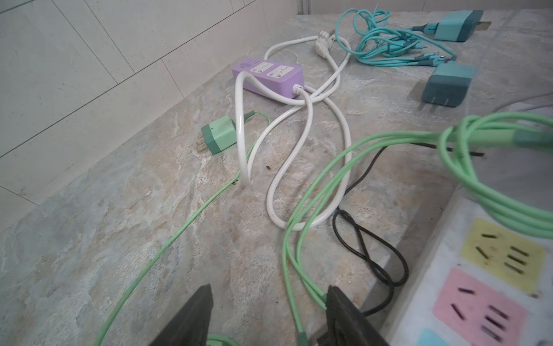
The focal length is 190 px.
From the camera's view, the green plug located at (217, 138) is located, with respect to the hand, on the left.
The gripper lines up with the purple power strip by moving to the right.
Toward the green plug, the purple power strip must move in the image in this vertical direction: down.
